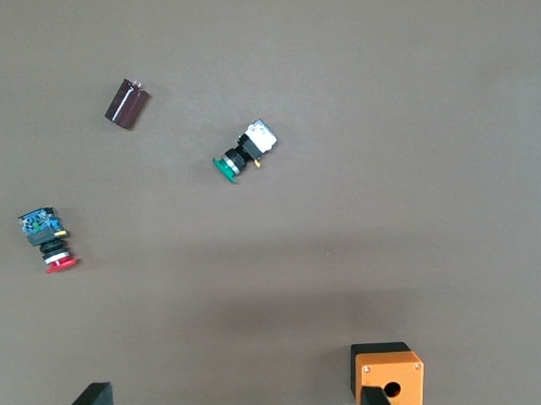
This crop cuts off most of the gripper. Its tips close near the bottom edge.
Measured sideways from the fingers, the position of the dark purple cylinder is 152 millimetres to the left.
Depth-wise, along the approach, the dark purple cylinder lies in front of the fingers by 354 millimetres.
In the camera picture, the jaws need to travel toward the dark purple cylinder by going up.
